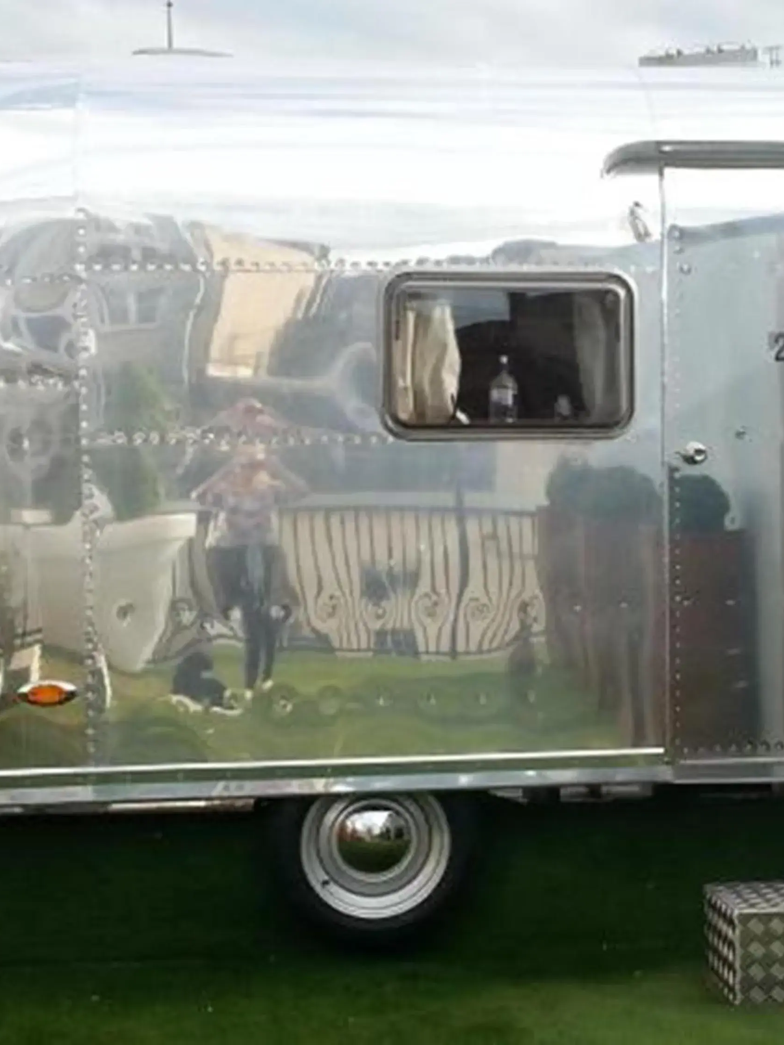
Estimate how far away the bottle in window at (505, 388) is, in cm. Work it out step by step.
Edges: (503, 354), (503, 422)
True size: about 21.3 cm
Apparent size = 422 - 354 = 68 px
Focal length: about 1800 px
Depth = focal length * true size / apparent size = 1800 * 21.3 / 68 = 563.8 cm
